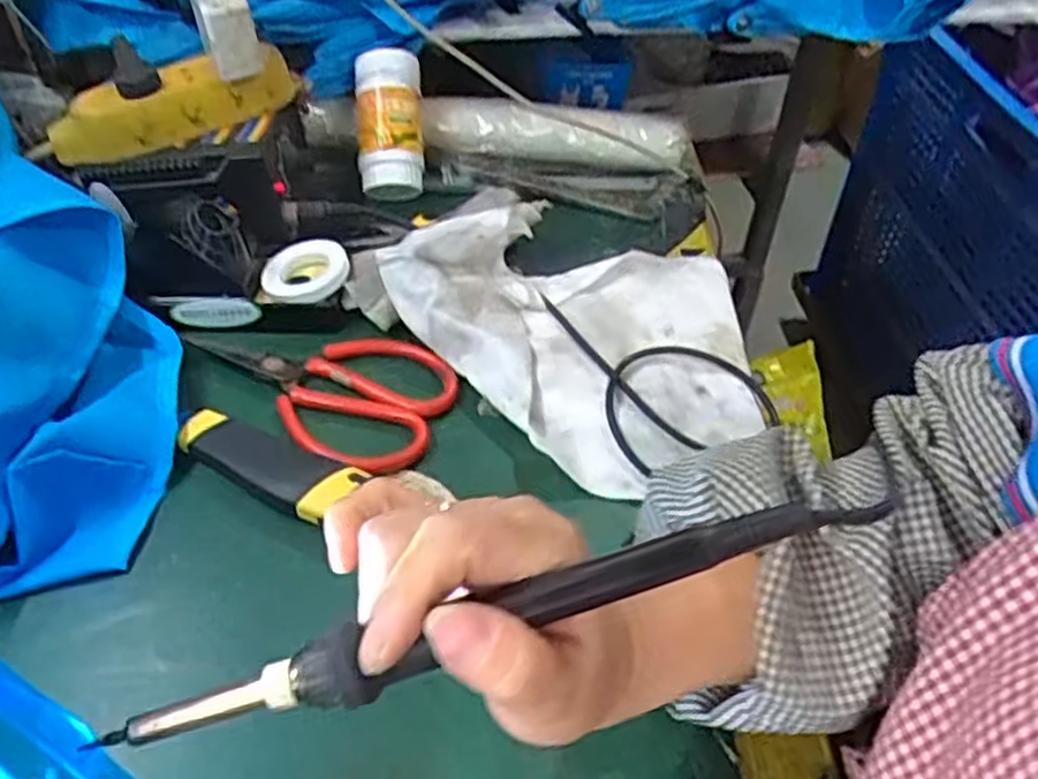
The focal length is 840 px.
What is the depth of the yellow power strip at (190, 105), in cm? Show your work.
Edge pixels: (45, 144), (293, 73)
True span ≈ 17.9 cm
Span in pixels = sqrt((293 - 45)^2 + (144 - 73)^2) = 258 px
Distance = focal length * true span / span in pixels = 840 * 17.9 / 258 = 58.3 cm
